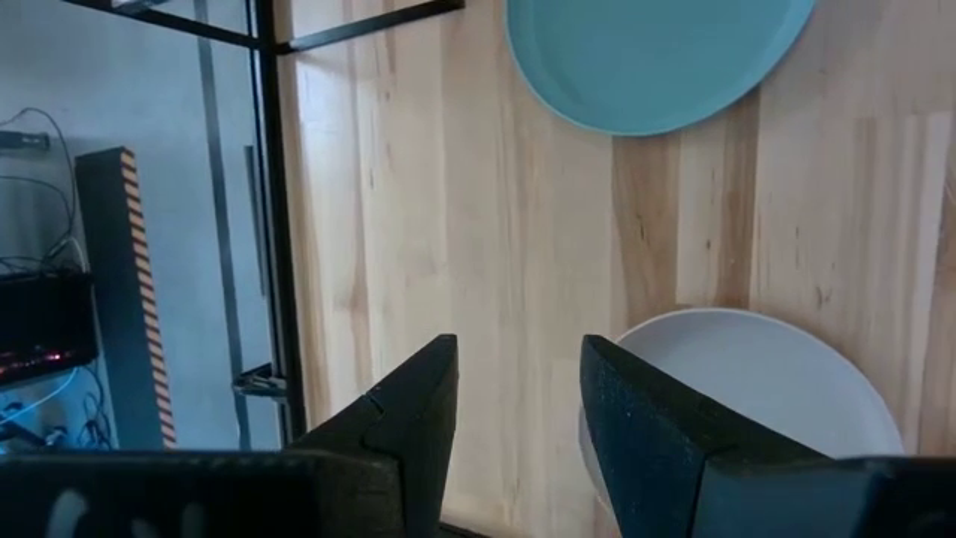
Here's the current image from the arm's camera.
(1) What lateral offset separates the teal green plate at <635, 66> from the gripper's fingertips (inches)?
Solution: Measured sideways from the fingers, the position of the teal green plate at <635, 66> is 3.5 inches right.
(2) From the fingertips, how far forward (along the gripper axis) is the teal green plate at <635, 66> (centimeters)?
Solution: To be level with the teal green plate at <635, 66>, the gripper must still advance 24.7 centimeters.
